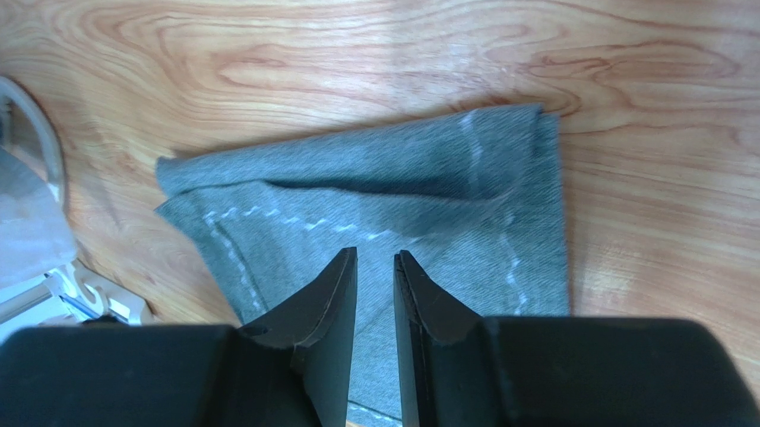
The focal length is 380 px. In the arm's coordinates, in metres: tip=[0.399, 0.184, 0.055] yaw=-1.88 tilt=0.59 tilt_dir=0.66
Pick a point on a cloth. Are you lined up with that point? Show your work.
Cloth: pixel (436, 187)
Going straight down, the gripper lands at: (412, 213)
Gap right in the image ~ 0.009 m
Gap up in the image ~ 0.013 m
Image right, in the arm's axes = (cos(yaw), sin(yaw)) = (cos(-1.88), sin(-1.88)) = (-0.304, -0.953)
Image up, in the arm's axes = (-sin(yaw), cos(yaw)) = (0.953, -0.304)
Move = gap right * image right + gap up * image up = 0.009 * (-0.304, -0.953) + 0.013 * (0.953, -0.304) = (0.010, -0.013) m
Target = tip + move = (0.399, 0.184) + (0.010, -0.013) = (0.409, 0.171) m
Length of the move = sqrt(0.010**2 + (-0.013)**2) = 0.016 m
Lined up (within 0.02 m)? 0.016 < 0.02, so yes
